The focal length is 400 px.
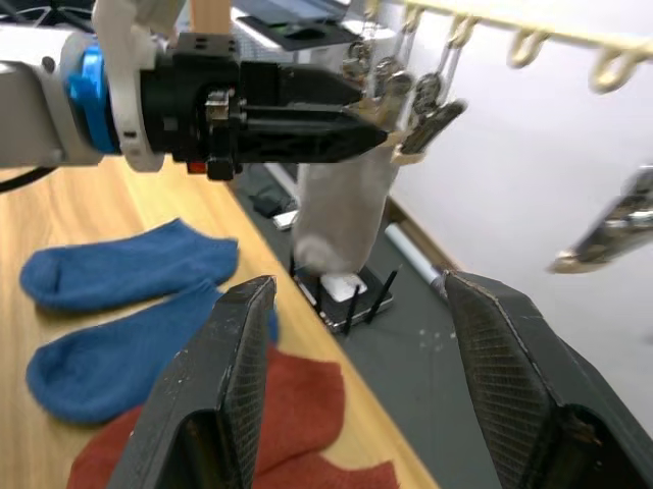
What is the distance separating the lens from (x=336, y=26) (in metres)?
1.142

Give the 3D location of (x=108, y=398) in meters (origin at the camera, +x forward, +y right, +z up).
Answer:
(0.270, -0.151, -0.109)

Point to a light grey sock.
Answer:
(341, 210)

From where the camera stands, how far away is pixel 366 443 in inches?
10.70

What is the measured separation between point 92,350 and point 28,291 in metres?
0.086

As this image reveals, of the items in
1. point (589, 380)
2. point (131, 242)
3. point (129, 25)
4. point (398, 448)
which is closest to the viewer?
point (589, 380)

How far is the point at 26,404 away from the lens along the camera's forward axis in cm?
26.3

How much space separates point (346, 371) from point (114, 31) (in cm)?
26.4

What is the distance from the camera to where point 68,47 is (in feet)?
0.540

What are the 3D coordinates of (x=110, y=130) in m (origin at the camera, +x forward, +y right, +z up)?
(0.182, -0.101, 0.051)

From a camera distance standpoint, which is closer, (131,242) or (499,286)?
(499,286)

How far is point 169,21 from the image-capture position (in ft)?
0.556

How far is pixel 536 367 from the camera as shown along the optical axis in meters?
0.062

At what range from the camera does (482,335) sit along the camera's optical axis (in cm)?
8.0

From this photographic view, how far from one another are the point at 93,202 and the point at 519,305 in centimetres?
45.9

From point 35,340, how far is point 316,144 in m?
0.271

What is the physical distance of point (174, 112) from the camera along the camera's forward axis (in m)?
0.175

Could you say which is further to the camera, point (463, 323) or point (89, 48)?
point (89, 48)
